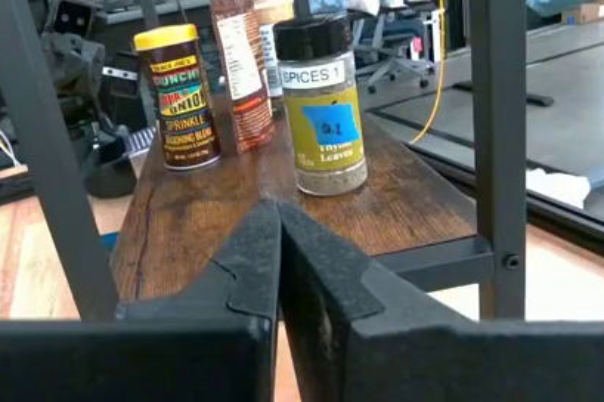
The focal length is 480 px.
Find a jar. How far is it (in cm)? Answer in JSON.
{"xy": [313, 39], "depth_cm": 24.9}
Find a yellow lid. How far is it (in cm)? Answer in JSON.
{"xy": [172, 34], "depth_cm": 34.6}
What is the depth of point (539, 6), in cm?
156.2
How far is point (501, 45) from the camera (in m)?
0.174
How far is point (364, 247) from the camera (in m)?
0.214
